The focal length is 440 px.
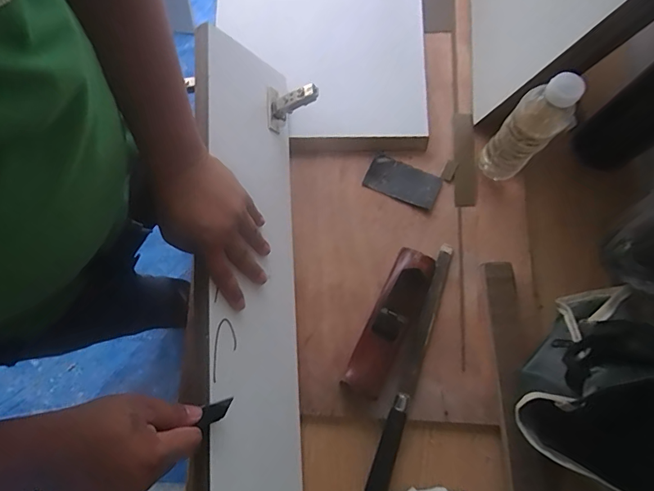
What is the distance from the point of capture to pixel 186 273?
3.976 ft

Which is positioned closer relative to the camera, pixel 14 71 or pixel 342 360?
pixel 14 71

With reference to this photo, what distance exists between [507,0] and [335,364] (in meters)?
0.941

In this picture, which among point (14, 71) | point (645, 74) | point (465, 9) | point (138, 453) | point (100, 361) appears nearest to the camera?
point (14, 71)

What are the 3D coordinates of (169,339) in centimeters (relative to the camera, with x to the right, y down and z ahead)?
(-41.3, 24.6, 112.4)

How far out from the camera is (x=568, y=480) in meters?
0.520

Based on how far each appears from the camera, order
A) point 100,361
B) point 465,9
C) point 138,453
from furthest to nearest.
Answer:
point 100,361
point 465,9
point 138,453

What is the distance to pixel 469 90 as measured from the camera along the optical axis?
0.656 metres

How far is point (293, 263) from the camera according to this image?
1.917ft

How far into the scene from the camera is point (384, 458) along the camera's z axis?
52.2 cm

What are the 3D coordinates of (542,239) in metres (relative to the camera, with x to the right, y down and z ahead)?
(0.295, -0.008, 0.628)

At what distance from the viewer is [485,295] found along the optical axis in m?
0.574

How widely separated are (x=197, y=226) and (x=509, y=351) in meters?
0.409

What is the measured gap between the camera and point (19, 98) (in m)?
0.217

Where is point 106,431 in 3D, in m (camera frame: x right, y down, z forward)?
(-0.174, 0.147, 0.335)

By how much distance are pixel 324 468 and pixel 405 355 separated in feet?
0.568

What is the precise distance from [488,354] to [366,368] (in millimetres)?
154

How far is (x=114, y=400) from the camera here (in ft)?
1.154

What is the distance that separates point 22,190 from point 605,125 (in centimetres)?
64.9

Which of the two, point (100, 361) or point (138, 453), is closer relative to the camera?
point (138, 453)

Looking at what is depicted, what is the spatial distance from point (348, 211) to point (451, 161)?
0.527 ft

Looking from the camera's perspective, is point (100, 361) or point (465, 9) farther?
point (100, 361)

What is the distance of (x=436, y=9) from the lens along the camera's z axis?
717 mm
